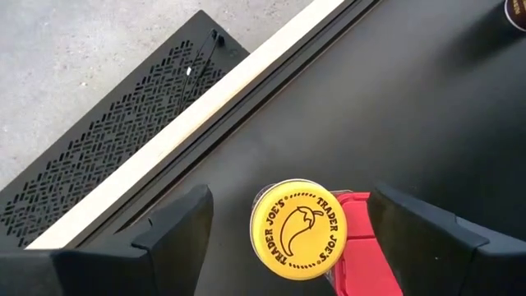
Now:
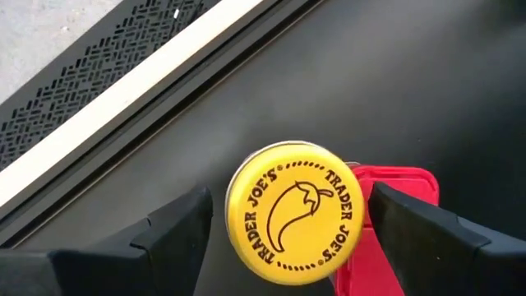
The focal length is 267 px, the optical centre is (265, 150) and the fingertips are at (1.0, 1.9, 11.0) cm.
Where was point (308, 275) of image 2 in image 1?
[311, 271]
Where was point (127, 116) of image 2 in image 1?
[166, 164]
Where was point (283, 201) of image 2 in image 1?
[289, 220]
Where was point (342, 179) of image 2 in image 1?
[328, 203]
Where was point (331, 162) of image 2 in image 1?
[320, 192]
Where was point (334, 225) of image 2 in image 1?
[325, 235]
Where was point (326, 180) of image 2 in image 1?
[318, 204]
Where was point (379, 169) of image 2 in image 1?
[358, 194]
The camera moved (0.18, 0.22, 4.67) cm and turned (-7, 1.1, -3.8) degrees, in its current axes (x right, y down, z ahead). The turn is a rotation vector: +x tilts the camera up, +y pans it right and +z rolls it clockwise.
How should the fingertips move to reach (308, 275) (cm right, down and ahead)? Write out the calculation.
Same point in image 1: (311, 271)
Lens distortion: small
With the camera's turn undone = (311, 271) rotated by (7, -1.1, 3.8) degrees = (297, 236)
Shift in y = 236 - 275 = -39 px
Pixels from centre = 236 - 150 = 86 px
Depth = (focal length * move down - pixels from centre * move ahead) / shift = (267 * 0.22 - 86 * 4.67) / (-39) = (58.74 - 401.62) / (-39) = -342.88 / (-39) = 8.8 cm
Right of the camera = (x - centre x) * depth / focal length = (308 - 265) * 8.8 / 267 = 1.4 cm
Down from the camera = (y - centre y) * depth / focal length = (275 - 150) * 8.8 / 267 = 4.1 cm
Offset = (right, down, depth) - fingertips = (1.4, 4.1, 8.8) - (1.0, 1.9, 11.0) = (0.4, 2.2, -2.2) cm
Would the fingertips close on that exact spot? maybe
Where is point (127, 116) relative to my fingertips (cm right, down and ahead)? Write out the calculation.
Same point in image 1: (166, 164)
Lens distortion: small
With the camera's turn undone = (166, 164) rotated by (7, -1.1, 3.8) degrees = (160, 125)
Shift in x = 160 - 127 = 33 px
Pixels from centre = 160 - 265 = -105 px
Depth = (focal length * move right - pixels from centre * move ahead) / shift = (267 * 0.18 - (-105) * 4.67) / 33 = (48.06 - (-490.35)) / 33 = 538.41 / 33 = 16.3 cm
Right of the camera = (x - centre x) * depth / focal length = (127 - 265) * 16.3 / 267 = -8.4 cm
Down from the camera = (y - centre y) * depth / focal length = (116 - 150) * 16.3 / 267 = -2.1 cm
Offset = (right, down, depth) - fingertips = (-8.4, -2.1, 16.3) - (1.0, 1.9, 11.0) = (-9.4, -4.0, 5.3) cm
Would the fingertips close on that exact spot? no
